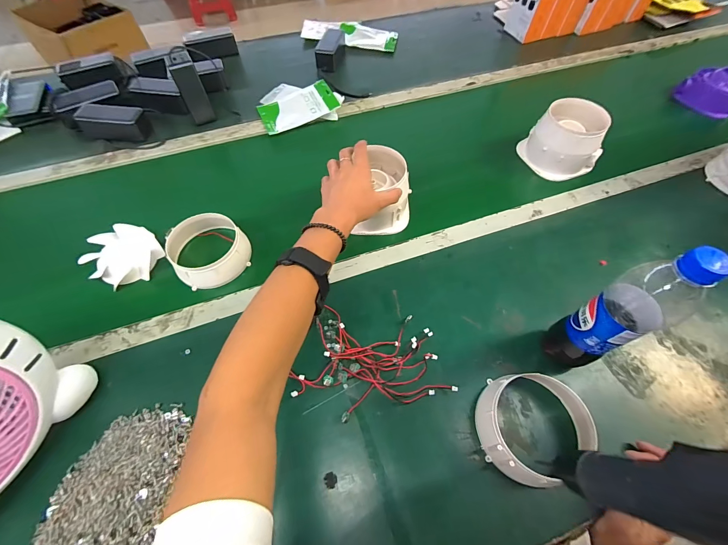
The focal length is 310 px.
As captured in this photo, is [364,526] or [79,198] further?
[79,198]

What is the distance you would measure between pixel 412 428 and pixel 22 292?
37.03 inches

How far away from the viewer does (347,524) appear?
0.35 metres

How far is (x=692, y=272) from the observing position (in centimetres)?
26.3

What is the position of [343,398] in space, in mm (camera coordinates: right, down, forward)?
(-28, 168, 417)

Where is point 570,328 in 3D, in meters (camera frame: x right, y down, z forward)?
(0.256, 0.069, 0.389)

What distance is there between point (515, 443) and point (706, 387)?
286mm

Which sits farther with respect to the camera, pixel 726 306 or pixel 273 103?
pixel 273 103

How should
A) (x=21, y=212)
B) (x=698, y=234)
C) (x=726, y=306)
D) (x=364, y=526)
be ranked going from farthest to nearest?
1. (x=21, y=212)
2. (x=698, y=234)
3. (x=726, y=306)
4. (x=364, y=526)

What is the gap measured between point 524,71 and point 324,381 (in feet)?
3.20

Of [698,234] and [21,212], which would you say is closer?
[698,234]

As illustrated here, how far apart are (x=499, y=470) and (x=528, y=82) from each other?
920 millimetres

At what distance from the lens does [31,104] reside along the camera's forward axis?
70.8 cm

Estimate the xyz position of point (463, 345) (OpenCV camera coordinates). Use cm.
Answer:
(14.5, 10.7, 45.8)

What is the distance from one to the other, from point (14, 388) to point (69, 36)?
1.93 m

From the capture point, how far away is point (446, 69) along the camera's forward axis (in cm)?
98.1

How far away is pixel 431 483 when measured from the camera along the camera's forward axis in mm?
373

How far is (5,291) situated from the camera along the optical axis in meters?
0.72

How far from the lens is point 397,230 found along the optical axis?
58.6 centimetres

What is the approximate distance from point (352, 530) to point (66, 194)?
2.769 feet

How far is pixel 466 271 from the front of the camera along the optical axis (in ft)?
1.73

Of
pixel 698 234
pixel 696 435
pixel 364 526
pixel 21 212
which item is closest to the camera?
pixel 364 526

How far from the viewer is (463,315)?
0.48 meters
